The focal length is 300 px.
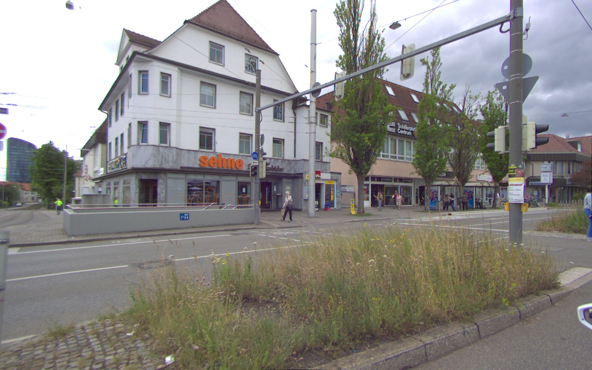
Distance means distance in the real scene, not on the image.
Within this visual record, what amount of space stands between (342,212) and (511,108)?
1519cm

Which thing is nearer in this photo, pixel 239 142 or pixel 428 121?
pixel 239 142

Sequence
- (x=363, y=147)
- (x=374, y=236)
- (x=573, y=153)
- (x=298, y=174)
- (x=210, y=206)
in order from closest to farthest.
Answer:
(x=374, y=236) < (x=210, y=206) < (x=363, y=147) < (x=298, y=174) < (x=573, y=153)

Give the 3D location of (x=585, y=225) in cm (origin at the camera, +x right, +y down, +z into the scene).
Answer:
(889, 113, 939)

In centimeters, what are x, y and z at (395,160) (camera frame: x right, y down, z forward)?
(1012, -267, 3159)

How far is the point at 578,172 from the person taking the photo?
153 ft

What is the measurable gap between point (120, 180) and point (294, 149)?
44.0ft

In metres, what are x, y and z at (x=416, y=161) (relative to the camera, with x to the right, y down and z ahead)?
(10.35, -2.18, 26.51)

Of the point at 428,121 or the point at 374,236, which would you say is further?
the point at 428,121

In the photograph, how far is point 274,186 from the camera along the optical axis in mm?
24993

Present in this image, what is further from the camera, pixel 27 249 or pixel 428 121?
pixel 428 121

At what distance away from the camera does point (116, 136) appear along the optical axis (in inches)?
960

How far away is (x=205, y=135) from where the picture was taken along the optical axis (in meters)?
21.0

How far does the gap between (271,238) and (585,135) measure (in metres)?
98.1

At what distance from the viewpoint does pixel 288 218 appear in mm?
17126

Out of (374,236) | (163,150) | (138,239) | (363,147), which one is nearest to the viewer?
(374,236)

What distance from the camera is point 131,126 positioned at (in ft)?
59.9

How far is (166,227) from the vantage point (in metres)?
13.1

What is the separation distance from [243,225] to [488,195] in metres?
38.5

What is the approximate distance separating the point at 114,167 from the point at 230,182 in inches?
440

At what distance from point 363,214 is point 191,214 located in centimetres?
1130

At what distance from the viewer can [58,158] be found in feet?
246

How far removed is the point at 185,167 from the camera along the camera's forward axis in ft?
63.6
